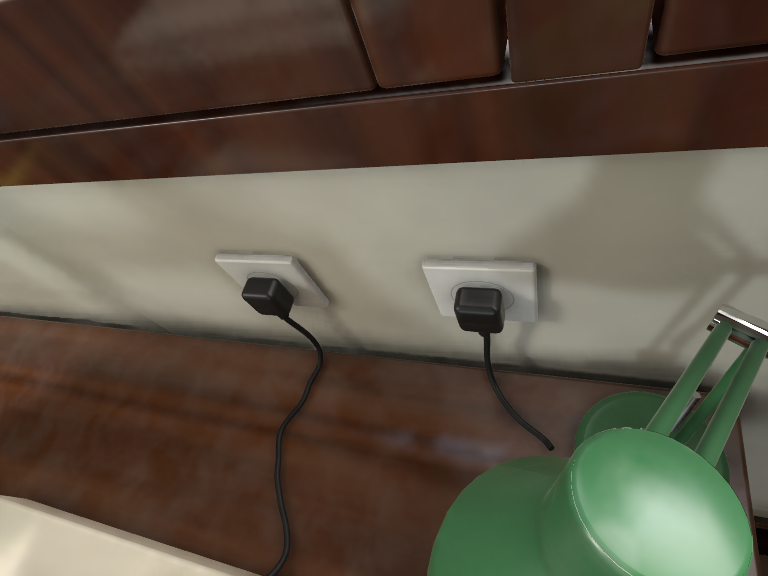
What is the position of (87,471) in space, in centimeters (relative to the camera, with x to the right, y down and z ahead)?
(-36.5, 22.6, 56.4)

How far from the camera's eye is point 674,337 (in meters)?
0.376

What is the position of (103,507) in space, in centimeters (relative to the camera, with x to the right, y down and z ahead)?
(-32.5, 25.5, 53.2)

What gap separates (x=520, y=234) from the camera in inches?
11.98

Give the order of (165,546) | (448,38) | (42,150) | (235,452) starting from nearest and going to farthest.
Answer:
(448,38) < (42,150) < (165,546) < (235,452)

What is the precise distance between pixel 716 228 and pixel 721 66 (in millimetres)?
119

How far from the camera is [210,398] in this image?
566 millimetres

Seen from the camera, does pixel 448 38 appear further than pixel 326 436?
No

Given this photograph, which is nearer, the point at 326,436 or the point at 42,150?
the point at 42,150

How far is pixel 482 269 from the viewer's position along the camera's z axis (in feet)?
1.102

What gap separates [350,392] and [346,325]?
7.6 centimetres

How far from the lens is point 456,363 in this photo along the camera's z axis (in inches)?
21.27

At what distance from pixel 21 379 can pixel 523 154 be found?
785 millimetres

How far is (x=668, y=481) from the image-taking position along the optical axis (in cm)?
14.1

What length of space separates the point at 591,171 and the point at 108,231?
16.65 inches

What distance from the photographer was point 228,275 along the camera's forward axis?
1.532 ft

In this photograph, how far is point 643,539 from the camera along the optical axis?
5.14 inches

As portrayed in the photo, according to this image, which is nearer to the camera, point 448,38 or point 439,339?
point 448,38

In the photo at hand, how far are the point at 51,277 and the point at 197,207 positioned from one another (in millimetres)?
370

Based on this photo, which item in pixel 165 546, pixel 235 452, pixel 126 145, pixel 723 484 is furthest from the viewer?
pixel 235 452

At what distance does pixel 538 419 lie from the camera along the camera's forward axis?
44.3 centimetres

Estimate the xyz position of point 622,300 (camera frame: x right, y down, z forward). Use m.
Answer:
(0.180, 0.009, 0.346)

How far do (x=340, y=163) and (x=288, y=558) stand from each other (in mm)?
385
